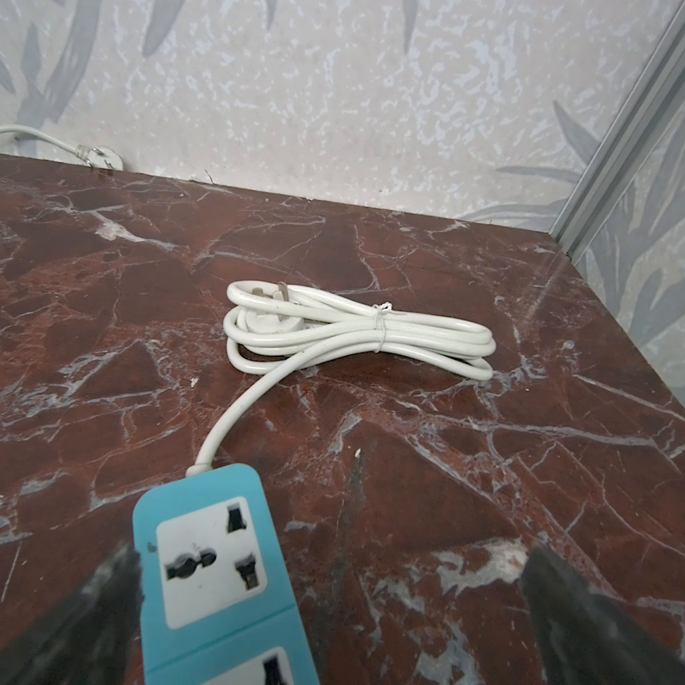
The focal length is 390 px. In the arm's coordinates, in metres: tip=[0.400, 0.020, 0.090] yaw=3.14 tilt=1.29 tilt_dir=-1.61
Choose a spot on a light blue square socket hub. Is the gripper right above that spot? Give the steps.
Light blue square socket hub: pixel (192, 652)
Spot straight below the gripper: (303, 627)
Gap right in the image ≈ -0.034 m
Gap up in the image ≈ -0.007 m
Image right, in the arm's axes = (cos(yaw), sin(yaw)) = (cos(3.14), sin(3.14)) = (-1.000, 0.002)
Image up, in the arm's axes = (-sin(yaw), cos(yaw)) = (-0.002, -1.000)
Move = gap right × image right + gap up × image up = -0.034 × (-1.000, 0.002) + (-0.007) × (-0.002, -1.000) = (0.034, 0.007) m
Target = tip + move = (0.400, 0.020) + (0.034, 0.007) = (0.434, 0.027) m
Length of the move = √(0.034² + 0.007²) = 0.035 m
Lined up (within 0.02 m)? 0.035 ≥ 0.02, so no
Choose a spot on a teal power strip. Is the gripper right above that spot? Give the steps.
Teal power strip: pixel (222, 629)
Spot straight below the gripper: (303, 627)
Gap right in the image ≈ -0.026 m
Gap up in the image ≈ -0.001 m
Image right, in the arm's axes = (cos(yaw), sin(yaw)) = (cos(3.14), sin(3.14)) = (-1.000, 0.002)
Image up, in the arm's axes = (-sin(yaw), cos(yaw)) = (-0.002, -1.000)
Move = gap right × image right + gap up × image up = -0.026 × (-1.000, 0.002) + (-0.001) × (-0.002, -1.000) = (0.026, 0.001) m
Target = tip + move = (0.400, 0.020) + (0.026, 0.001) = (0.426, 0.021) m
Length of the move = √(0.026² + 0.001²) = 0.026 m
Lined up (within 0.02 m)? 0.026 ≥ 0.02, so no
